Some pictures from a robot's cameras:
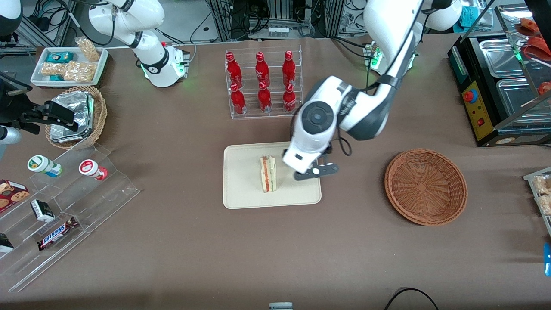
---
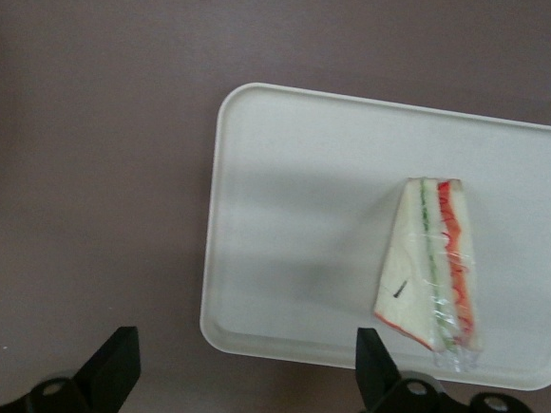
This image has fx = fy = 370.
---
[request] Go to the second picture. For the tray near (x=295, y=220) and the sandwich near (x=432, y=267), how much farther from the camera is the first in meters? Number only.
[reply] 0.06
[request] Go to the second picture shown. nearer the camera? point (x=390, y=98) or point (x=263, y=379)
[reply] point (x=390, y=98)
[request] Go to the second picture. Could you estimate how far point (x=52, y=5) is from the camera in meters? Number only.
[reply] 0.31
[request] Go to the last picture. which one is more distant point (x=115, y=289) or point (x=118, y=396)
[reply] point (x=115, y=289)
